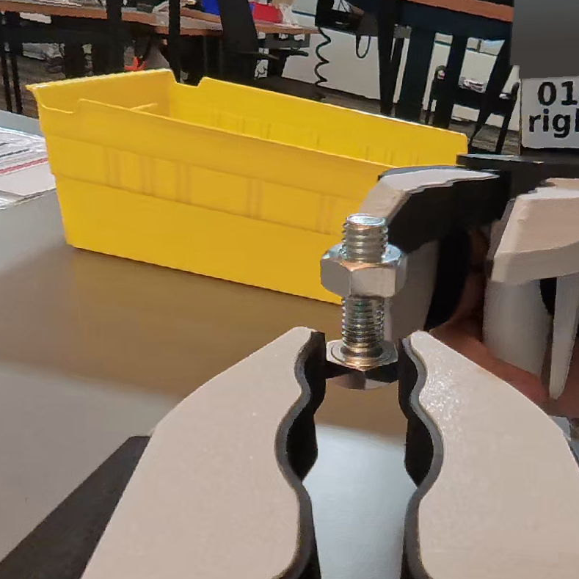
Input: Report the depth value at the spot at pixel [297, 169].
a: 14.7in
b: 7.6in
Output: a
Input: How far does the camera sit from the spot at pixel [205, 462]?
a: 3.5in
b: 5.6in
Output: a
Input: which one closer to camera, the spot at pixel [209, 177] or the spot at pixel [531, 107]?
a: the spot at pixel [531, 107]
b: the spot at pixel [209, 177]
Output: a
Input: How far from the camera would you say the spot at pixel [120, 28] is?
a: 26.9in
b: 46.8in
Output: b
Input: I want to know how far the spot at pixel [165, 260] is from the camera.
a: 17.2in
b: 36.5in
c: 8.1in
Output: a
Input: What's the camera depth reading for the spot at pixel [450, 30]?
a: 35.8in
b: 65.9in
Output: b
